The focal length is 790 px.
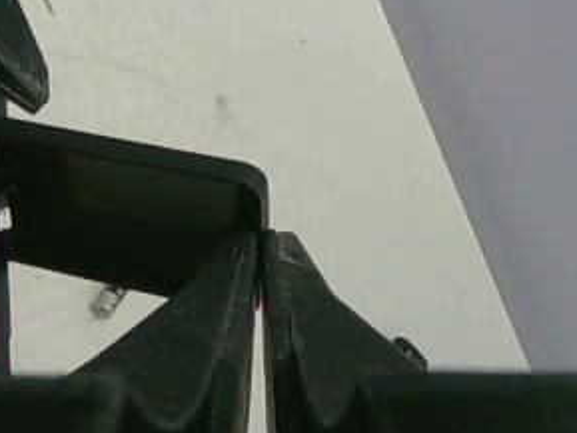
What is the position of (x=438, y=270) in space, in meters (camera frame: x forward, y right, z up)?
(0.653, 0.122, -0.043)

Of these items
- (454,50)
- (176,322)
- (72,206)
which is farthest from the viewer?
(454,50)

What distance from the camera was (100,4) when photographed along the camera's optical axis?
1.359 ft

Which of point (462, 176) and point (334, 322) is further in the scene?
point (462, 176)

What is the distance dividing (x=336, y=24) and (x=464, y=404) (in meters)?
0.60

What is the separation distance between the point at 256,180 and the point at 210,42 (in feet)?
1.19

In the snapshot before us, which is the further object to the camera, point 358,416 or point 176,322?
point 176,322

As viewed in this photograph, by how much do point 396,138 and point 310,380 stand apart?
1.903 feet

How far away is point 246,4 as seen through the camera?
20.49 inches

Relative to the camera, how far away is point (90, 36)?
0.41 metres

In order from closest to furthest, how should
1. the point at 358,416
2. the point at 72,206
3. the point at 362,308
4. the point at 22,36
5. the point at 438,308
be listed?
the point at 358,416
the point at 72,206
the point at 22,36
the point at 362,308
the point at 438,308

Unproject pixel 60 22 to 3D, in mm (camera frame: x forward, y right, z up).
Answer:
(390, -116, 98)

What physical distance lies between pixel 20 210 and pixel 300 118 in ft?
1.35

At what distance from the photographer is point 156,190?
0.443ft

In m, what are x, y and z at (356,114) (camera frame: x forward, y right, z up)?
(0.604, 0.052, 0.079)

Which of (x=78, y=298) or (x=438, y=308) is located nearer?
(x=78, y=298)

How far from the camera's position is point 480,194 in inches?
29.53

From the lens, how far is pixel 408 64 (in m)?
0.72

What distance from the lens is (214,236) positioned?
0.14 meters

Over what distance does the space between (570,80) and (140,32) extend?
0.40 m

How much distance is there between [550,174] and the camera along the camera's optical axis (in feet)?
2.33

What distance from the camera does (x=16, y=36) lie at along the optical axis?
0.574 feet

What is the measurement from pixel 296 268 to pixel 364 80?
0.52m
